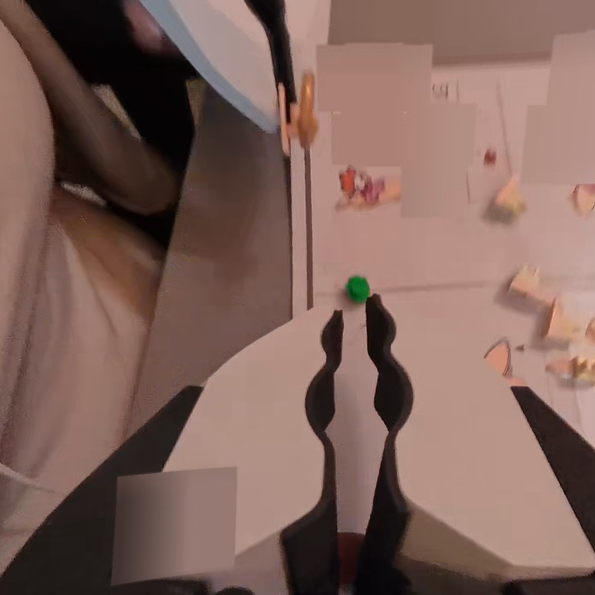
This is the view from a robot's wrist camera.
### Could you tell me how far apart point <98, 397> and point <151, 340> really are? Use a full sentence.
Taking depth into account, point <98, 397> and point <151, 340> are 4.5 centimeters apart.

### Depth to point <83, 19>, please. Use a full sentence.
Point <83, 19> has a depth from the camera of 24.2 centimeters.

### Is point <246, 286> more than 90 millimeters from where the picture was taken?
Yes.

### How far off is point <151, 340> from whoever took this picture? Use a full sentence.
From the lens, point <151, 340> is about 18.8 centimeters away.

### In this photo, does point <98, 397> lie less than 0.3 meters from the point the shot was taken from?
Yes.

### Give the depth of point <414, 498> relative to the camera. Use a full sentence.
The camera sees point <414, 498> at a depth of 6.8 centimeters.

